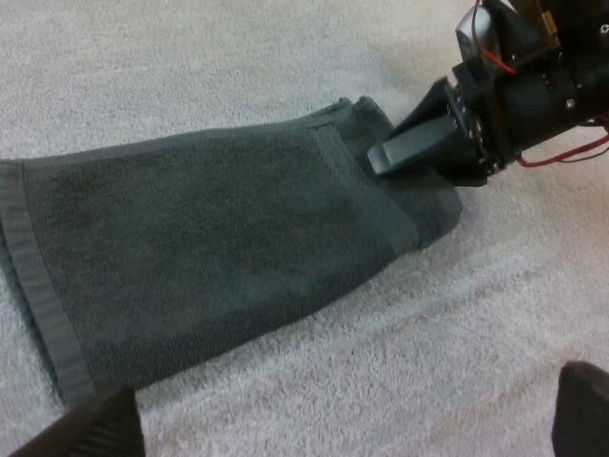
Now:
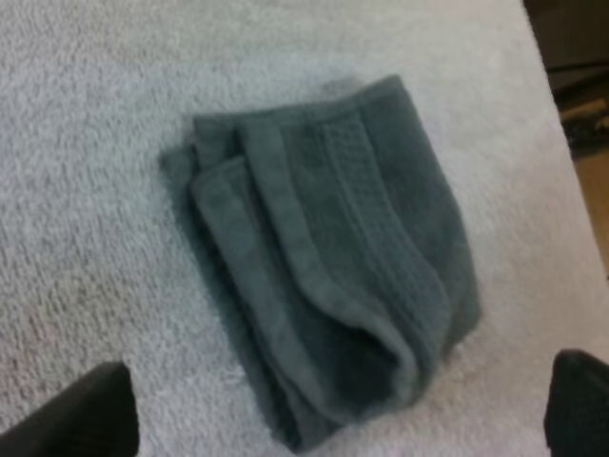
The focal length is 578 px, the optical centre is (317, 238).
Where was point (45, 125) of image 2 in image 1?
[200, 122]
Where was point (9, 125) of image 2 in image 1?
[184, 124]
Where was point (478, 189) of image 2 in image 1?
hidden
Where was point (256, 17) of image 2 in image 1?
[303, 58]
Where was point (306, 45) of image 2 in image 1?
[338, 67]
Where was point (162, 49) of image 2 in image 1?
[252, 82]
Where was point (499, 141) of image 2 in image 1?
hidden
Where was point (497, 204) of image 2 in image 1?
hidden
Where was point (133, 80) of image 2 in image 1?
[239, 98]
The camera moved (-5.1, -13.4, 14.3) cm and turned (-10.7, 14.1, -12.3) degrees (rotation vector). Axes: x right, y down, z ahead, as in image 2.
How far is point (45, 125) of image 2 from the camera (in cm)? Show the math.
In image 1: (200, 122)
Lens distortion: small
Without the rotation = (200, 122) rotated by (10.7, -14.1, 12.3) degrees = (74, -54)
Disparity in y = -54 - 125 = -179 px
Pixels from centre = -54 - 238 = -292 px
Depth = (focal length * move down - pixels from centre * move ahead) / disparity = (578 * (-13.4) - (-292) * 14.3) / (-179) = (-7745.2 - (-4175.6)) / (-179) = -3569.6 / (-179) = 19.9 cm
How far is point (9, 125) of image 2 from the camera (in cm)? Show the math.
In image 1: (184, 124)
Lens distortion: small
Without the rotation = (184, 124) rotated by (10.7, -14.1, 12.3) degrees = (54, -58)
Disparity in y = -58 - 125 = -183 px
Pixels from centre = -58 - 238 = -296 px
Depth = (focal length * move down - pixels from centre * move ahead) / disparity = (578 * (-13.4) - (-296) * 14.3) / (-183) = (-7745.2 - (-4232.8)) / (-183) = -3512.4 / (-183) = 19.2 cm
